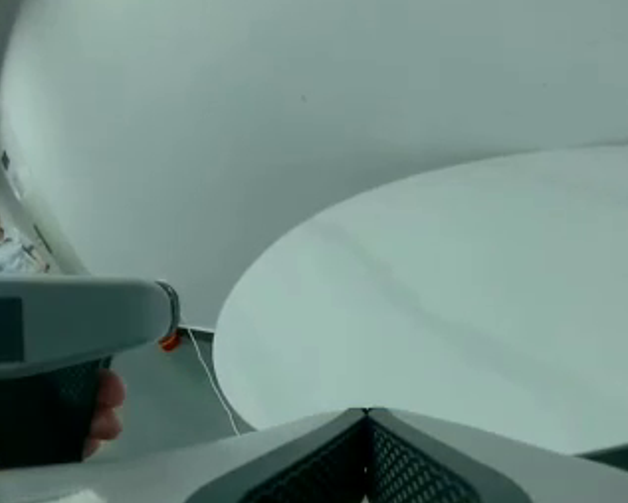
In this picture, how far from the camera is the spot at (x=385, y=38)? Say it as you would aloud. Twenty inches.
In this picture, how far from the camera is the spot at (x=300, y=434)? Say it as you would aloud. Three inches.
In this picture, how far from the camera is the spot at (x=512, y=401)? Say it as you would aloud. Six inches.
